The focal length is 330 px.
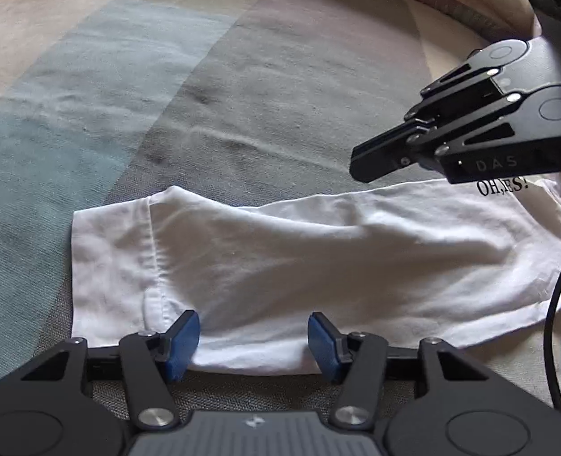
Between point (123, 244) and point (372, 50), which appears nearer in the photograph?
point (123, 244)

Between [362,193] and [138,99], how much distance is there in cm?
18.5

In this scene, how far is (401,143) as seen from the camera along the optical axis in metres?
0.18

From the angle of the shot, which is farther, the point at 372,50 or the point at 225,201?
the point at 372,50

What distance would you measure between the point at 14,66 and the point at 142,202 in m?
0.25

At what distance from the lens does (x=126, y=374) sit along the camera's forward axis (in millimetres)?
72

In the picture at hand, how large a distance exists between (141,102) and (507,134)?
24.5 cm

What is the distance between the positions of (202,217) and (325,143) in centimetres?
12.0

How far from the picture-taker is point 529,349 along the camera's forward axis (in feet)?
0.64

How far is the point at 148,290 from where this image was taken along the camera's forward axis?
0.16 m

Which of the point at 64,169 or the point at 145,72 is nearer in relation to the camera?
the point at 64,169

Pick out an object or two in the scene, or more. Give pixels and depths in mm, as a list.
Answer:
- striped bedspread (169, 95): 243 mm

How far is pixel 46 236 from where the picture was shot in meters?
0.17

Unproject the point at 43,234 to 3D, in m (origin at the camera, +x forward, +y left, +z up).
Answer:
(0.166, 0.143, -0.003)

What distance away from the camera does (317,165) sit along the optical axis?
0.765 ft

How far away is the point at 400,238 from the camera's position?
7.56 inches

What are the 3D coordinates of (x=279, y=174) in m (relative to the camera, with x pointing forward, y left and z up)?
(0.222, 0.001, 0.036)

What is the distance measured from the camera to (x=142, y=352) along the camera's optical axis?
85 millimetres
